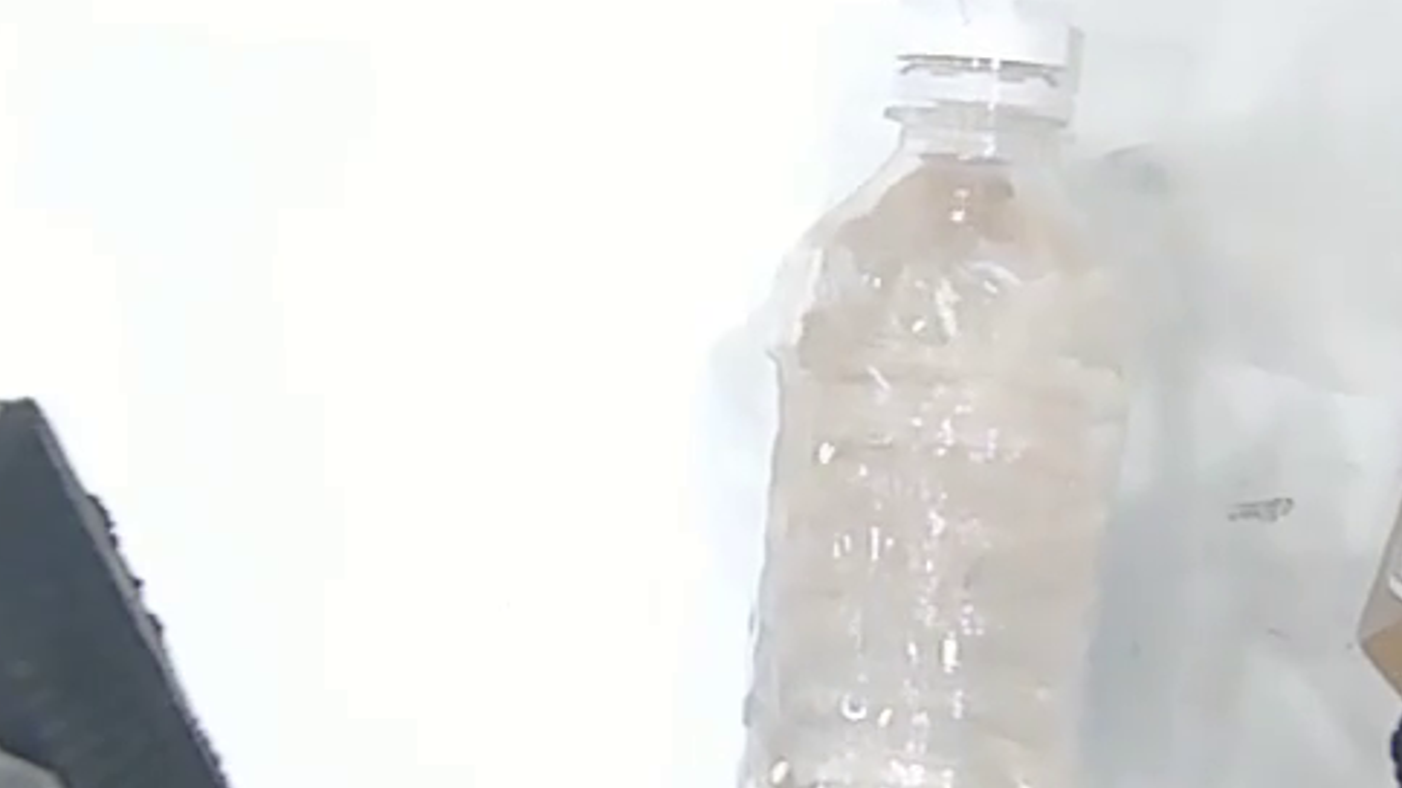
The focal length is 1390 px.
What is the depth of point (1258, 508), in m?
0.28
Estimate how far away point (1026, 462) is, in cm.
23.4
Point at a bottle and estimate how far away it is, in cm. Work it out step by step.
Pixel: (957, 392)
Opposite edges: (770, 487), (1108, 519)
Span in pixels = √((1108 − 770)² + (519 − 487)²) = 340 px
True span ≈ 6.0 cm
Depth = focal length × true span ÷ span in pixels = 1390 × 6.0 ÷ 340 = 24.5 cm
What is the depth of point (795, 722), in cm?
25.4
